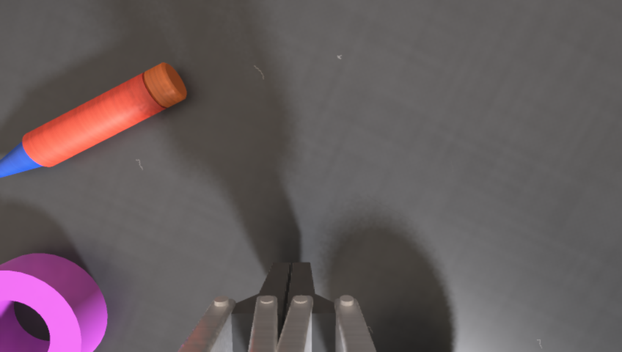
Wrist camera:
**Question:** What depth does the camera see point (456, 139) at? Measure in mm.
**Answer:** 153 mm

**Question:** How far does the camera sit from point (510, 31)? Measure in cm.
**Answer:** 14.6 cm

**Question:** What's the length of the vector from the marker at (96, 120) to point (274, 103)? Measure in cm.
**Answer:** 7.1 cm

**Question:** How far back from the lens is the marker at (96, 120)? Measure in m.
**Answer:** 0.139 m

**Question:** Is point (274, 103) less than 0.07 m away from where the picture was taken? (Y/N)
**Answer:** N

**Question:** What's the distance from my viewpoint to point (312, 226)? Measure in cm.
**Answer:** 16.1 cm

